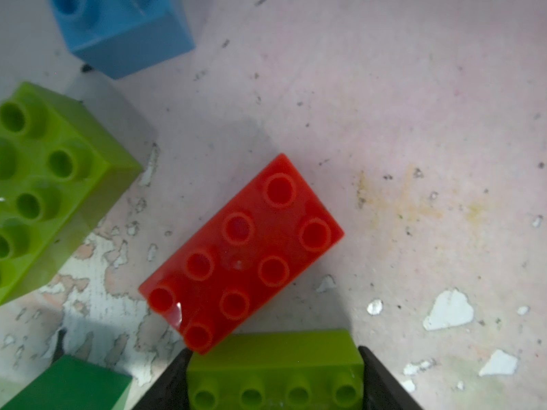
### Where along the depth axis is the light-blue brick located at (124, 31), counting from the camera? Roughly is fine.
6 centimetres

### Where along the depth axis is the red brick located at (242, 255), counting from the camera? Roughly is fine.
7 centimetres

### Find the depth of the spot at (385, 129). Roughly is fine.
8 centimetres

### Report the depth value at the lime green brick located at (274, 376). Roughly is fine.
7 centimetres

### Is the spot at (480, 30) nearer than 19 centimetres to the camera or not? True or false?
true

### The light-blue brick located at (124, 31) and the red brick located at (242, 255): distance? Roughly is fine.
7 centimetres

